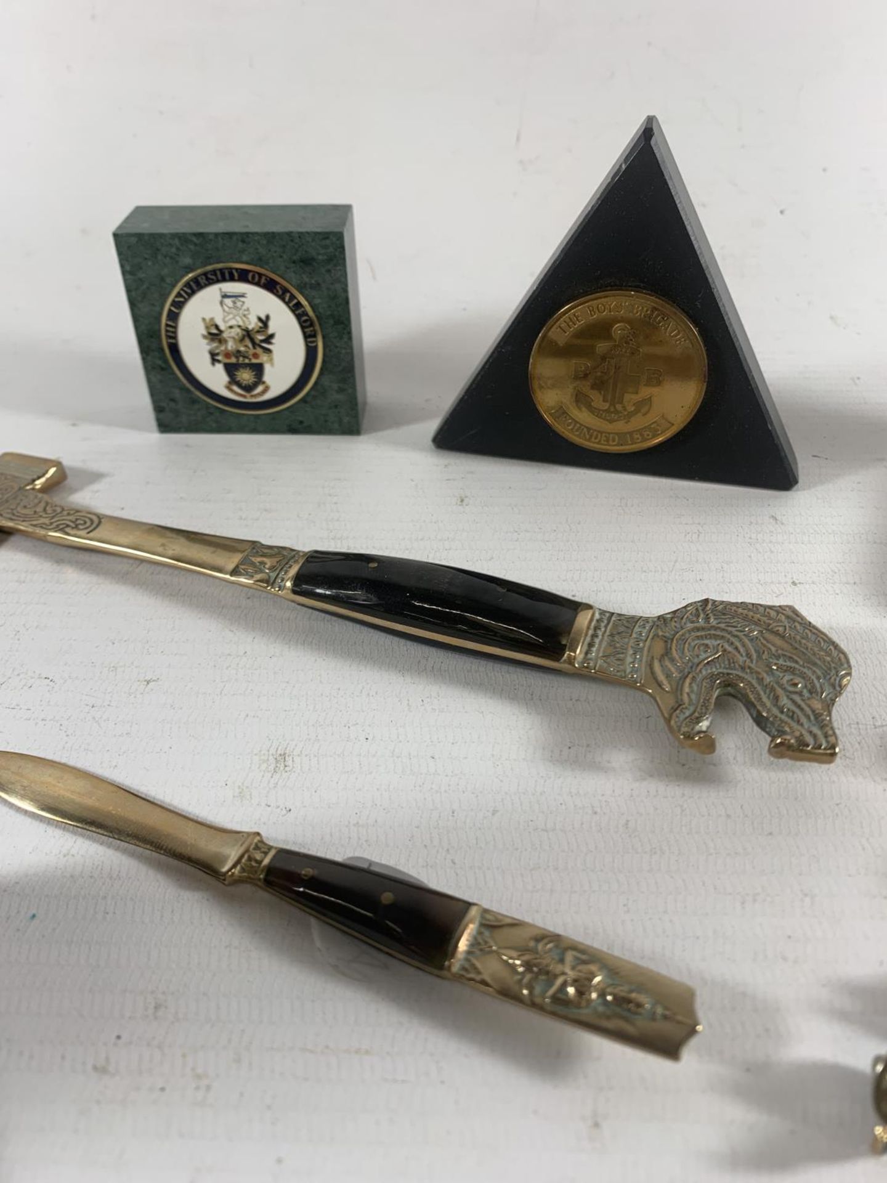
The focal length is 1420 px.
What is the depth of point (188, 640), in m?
0.361
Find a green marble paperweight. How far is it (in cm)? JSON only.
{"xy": [246, 317], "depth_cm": 41.0}
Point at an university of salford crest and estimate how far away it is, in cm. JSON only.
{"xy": [241, 339], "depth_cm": 41.5}
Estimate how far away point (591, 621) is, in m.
0.343
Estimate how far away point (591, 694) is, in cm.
34.5
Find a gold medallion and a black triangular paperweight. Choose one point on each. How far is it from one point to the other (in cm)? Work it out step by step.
Gold medallion: pixel (618, 370), depth: about 39.1 cm
Black triangular paperweight: pixel (654, 265), depth: about 37.9 cm
Gap in the image plane: about 2.8 cm
Depth gap = 39.1 - 37.9 = 1.2 cm
Straight-line distance = sqrt(gap in the image plane^2 + depth gap^2) = sqrt(2.8^2 + 1.2^2) = 3.0 cm
